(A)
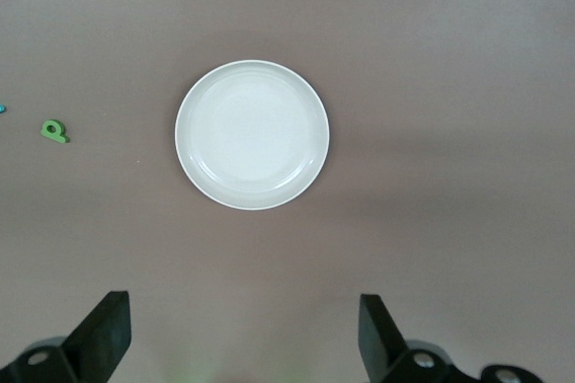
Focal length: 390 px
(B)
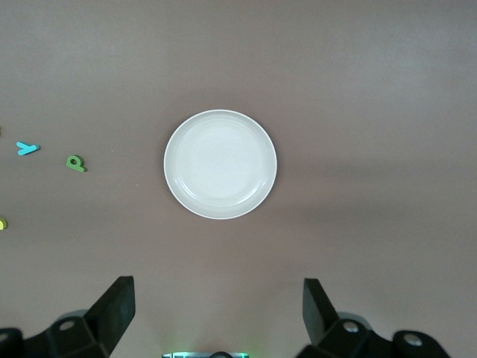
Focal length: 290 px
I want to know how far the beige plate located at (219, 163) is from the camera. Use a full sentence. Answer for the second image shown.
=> The beige plate located at (219, 163) is at a depth of 0.525 m.
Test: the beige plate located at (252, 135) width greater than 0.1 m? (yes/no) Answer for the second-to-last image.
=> Yes.
